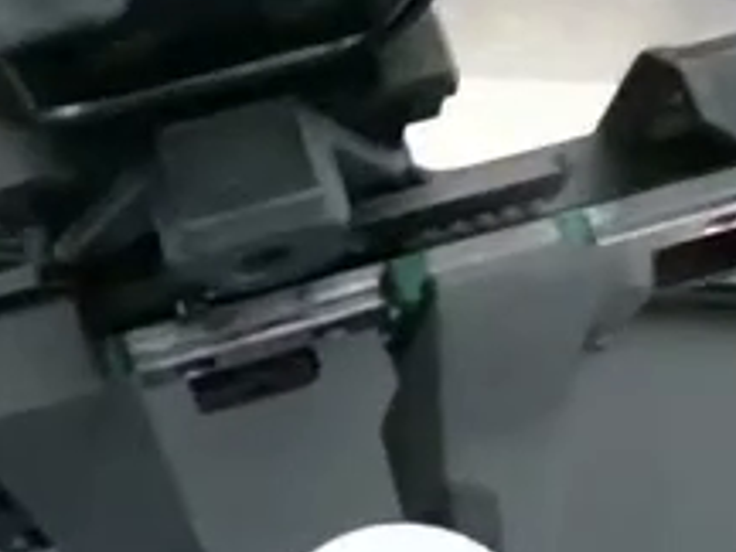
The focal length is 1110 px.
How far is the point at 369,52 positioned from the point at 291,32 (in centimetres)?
1.4

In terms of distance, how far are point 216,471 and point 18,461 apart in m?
0.340

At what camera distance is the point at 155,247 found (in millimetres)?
141

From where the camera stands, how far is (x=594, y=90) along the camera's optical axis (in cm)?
69.3

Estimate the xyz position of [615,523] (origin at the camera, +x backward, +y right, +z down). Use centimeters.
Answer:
(-46.5, 10.3, 10.4)

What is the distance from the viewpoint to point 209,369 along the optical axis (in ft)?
0.499

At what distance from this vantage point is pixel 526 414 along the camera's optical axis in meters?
0.142

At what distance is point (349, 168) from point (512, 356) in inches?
1.23

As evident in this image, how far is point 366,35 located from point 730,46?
5.5cm

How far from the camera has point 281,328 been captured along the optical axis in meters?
0.151

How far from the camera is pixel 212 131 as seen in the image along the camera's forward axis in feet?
0.420

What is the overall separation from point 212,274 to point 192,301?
0.042ft

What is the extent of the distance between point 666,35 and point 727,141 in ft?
7.795

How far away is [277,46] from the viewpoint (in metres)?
0.116

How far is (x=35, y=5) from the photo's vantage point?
9.3cm

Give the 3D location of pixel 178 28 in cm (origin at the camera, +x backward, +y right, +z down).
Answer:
(-10.5, -1.8, -2.3)

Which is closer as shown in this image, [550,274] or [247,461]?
[550,274]

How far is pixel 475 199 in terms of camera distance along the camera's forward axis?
14.9cm

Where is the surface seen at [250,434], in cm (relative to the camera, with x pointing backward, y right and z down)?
(-47.8, -5.2, 7.0)
